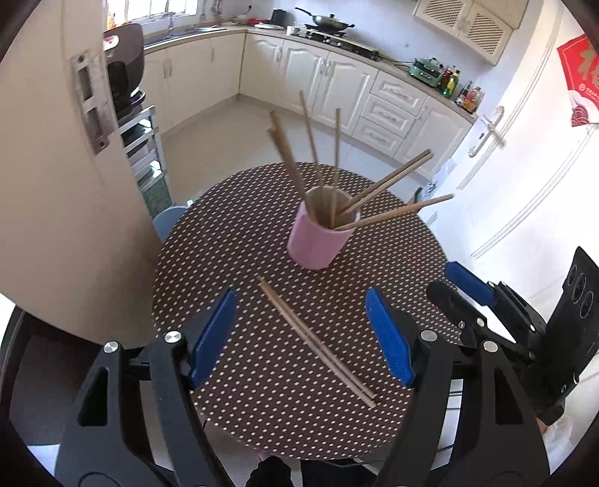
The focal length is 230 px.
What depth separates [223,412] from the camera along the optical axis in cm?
21.4

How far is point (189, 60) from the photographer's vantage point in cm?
115.0

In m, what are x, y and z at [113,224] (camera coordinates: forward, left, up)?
(0.277, 0.300, 0.012)

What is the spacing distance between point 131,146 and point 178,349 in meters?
0.857

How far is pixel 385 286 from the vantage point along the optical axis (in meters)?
0.366

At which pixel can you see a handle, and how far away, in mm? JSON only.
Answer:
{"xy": [486, 130], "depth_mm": 538}

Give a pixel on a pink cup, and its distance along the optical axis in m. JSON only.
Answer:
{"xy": [318, 240], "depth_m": 0.288}

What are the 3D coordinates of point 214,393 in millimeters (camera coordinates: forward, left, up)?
(226, 112, -208)

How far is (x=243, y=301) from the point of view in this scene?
0.304 meters

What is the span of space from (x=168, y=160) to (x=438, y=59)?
2.334 m

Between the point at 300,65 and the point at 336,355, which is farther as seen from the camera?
the point at 300,65

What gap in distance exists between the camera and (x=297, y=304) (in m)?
0.319

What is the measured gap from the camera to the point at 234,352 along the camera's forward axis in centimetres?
26.4

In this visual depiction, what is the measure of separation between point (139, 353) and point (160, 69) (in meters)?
1.661

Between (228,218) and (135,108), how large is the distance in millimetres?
622

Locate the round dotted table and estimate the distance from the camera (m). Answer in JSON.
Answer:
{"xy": [231, 240], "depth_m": 0.354}

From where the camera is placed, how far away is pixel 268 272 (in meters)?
0.337

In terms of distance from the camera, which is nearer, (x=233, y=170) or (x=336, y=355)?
(x=336, y=355)

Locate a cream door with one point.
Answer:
(67, 187)

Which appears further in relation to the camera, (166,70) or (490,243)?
(166,70)

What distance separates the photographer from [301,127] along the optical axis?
1846mm
